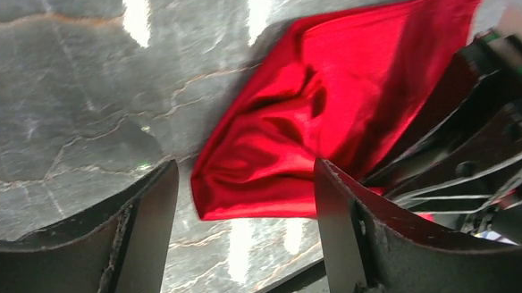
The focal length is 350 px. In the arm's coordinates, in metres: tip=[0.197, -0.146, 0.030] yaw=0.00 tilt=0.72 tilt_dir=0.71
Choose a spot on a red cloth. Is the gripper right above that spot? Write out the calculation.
Red cloth: pixel (348, 77)
Spot straight below the gripper: (220, 149)
Gap right in the picture ≈ 0.089 m
Gap up in the picture ≈ 0.018 m
Picture right, in the arm's axes = (cos(yaw), sin(yaw)) = (cos(0.00), sin(0.00)) = (1.000, 0.000)
Picture up, in the arm's axes = (-sin(yaw), cos(yaw)) = (0.000, 1.000)
Move = gap right × picture right + gap up × picture up = 0.089 × (1.000, 0.000) + 0.018 × (0.000, 1.000) = (0.089, 0.018) m
New position = tip + move = (0.197, -0.146) + (0.089, 0.018) = (0.286, -0.128) m
Length of the move = √(0.089² + 0.018²) = 0.091 m
Lined up (within 0.02 m)? 0.091 ≥ 0.02, so no
